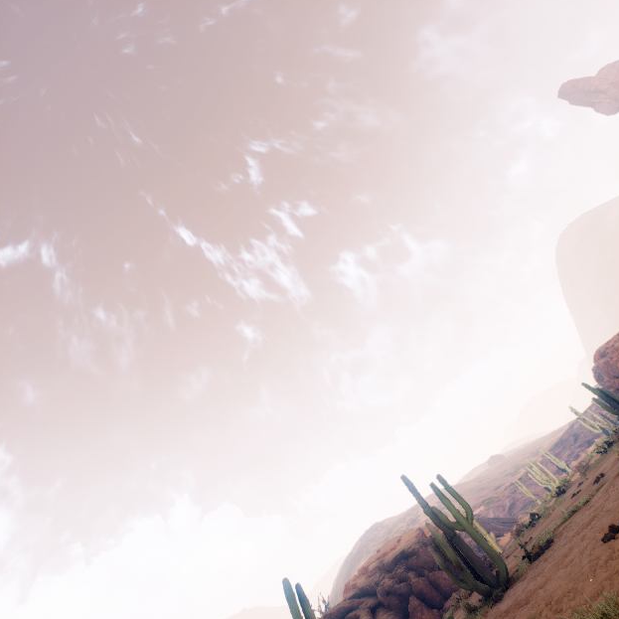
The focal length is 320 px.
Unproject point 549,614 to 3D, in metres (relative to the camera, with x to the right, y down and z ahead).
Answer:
(3.19, 4.04, 4.13)

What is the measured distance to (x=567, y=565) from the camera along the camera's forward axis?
5567 mm

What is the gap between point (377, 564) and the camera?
68.6 ft

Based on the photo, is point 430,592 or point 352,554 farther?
point 352,554

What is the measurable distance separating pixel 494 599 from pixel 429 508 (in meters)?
2.72

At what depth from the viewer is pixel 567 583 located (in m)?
4.66

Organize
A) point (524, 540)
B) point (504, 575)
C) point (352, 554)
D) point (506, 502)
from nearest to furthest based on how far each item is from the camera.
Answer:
1. point (504, 575)
2. point (524, 540)
3. point (506, 502)
4. point (352, 554)

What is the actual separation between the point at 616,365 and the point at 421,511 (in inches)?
2470

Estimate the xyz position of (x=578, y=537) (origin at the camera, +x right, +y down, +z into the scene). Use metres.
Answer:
(5.73, 4.84, 6.62)

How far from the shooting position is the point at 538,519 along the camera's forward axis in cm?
1689

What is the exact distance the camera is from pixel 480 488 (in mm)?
68514

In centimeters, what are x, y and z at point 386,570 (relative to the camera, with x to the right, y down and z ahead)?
(492, 1662, 1999)

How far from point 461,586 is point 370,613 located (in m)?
12.8

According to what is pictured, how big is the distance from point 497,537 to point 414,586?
18.5 m

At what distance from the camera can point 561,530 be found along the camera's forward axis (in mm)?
9301

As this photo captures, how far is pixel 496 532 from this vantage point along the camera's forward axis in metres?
30.6

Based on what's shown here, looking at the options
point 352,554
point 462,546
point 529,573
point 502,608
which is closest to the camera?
point 502,608

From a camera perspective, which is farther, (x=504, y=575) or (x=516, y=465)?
(x=516, y=465)

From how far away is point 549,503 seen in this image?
2412 centimetres

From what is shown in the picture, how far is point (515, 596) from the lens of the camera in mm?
6876

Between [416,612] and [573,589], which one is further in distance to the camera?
[416,612]

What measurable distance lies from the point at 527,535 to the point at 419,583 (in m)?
6.33

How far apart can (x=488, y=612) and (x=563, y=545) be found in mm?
2670
